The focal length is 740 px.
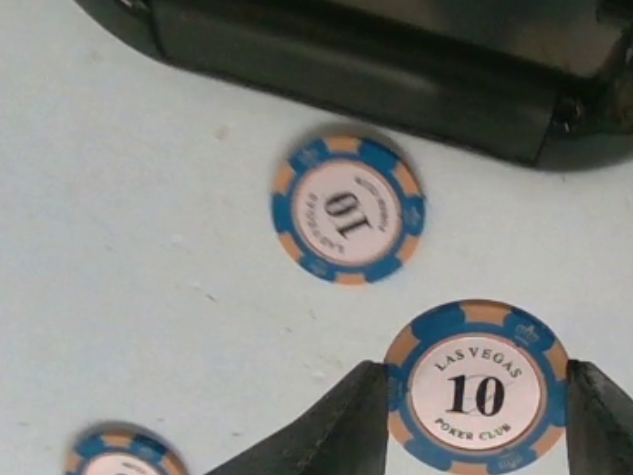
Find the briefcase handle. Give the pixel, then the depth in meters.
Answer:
(432, 66), 0.158 meters

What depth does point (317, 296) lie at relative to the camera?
208 mm

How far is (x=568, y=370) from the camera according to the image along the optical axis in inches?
5.29

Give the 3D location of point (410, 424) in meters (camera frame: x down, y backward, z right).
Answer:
(0.038, -0.148, 0.019)

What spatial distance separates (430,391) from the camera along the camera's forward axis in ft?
0.476

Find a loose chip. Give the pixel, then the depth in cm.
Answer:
[346, 207], 19.5 cm

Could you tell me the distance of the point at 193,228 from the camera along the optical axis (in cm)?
21.0

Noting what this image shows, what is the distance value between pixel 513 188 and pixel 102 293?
4.70 inches

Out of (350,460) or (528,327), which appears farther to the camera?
(528,327)

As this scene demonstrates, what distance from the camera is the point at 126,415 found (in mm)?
237

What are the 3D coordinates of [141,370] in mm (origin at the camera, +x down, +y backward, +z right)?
(40, -230, -50)

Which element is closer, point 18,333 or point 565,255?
point 565,255

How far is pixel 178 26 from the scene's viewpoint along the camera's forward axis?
17.1cm

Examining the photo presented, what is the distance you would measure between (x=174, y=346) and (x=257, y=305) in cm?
2.9

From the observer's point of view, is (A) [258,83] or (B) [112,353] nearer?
(A) [258,83]

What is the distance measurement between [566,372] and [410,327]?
3.1 centimetres

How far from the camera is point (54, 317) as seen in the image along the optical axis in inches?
9.11

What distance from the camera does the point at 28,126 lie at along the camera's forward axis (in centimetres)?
21.3
